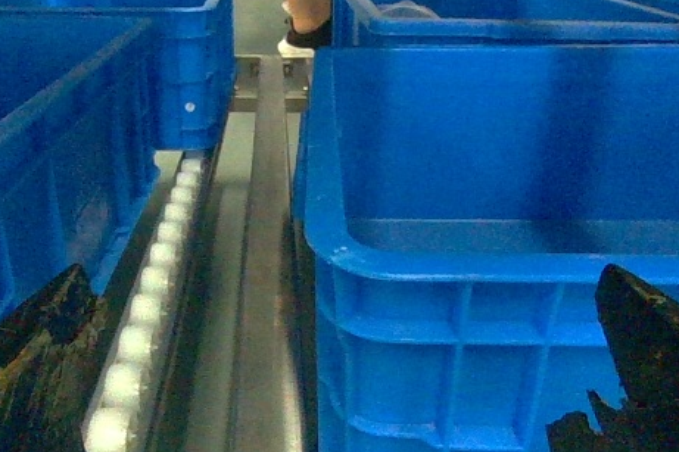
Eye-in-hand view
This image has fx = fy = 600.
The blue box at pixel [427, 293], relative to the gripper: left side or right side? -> Right
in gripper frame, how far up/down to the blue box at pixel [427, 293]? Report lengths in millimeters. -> Down: 66 mm
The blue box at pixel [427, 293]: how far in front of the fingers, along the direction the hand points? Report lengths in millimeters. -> About 69 mm
